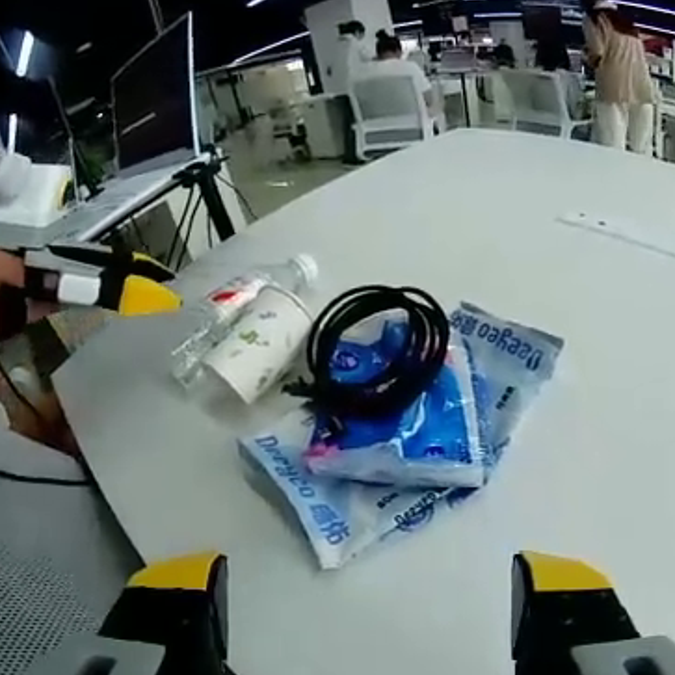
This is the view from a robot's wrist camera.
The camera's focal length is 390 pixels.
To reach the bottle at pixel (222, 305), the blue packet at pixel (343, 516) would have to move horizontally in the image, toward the left.
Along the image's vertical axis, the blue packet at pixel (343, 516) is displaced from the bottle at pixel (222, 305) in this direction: down.
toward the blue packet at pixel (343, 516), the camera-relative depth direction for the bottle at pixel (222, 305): closer
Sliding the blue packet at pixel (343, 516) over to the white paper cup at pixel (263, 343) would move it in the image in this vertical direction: up.
